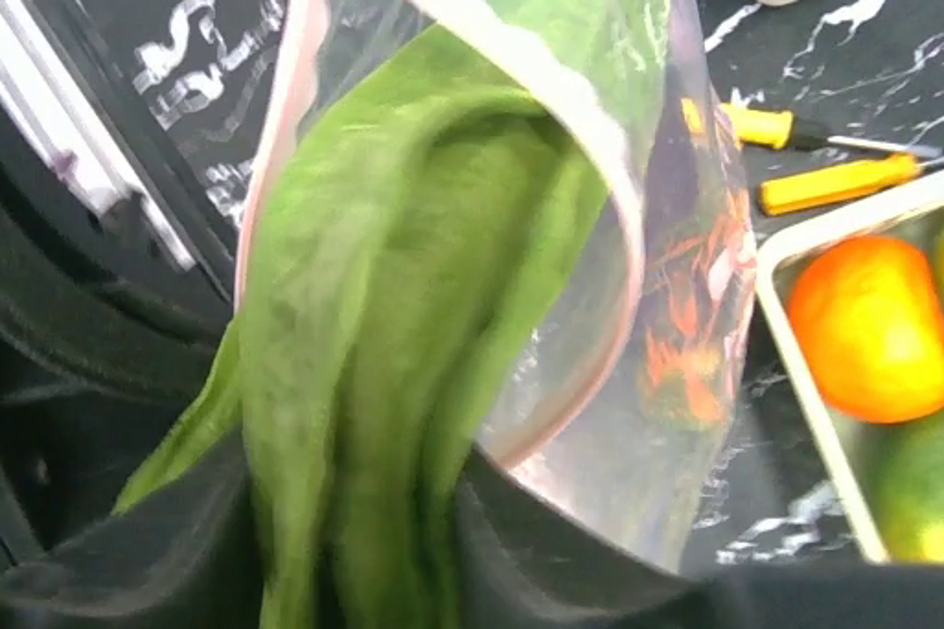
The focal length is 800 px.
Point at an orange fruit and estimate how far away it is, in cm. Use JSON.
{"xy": [865, 308], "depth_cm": 33.2}
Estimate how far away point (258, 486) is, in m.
0.11
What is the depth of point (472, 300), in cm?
11.2
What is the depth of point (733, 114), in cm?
40.8
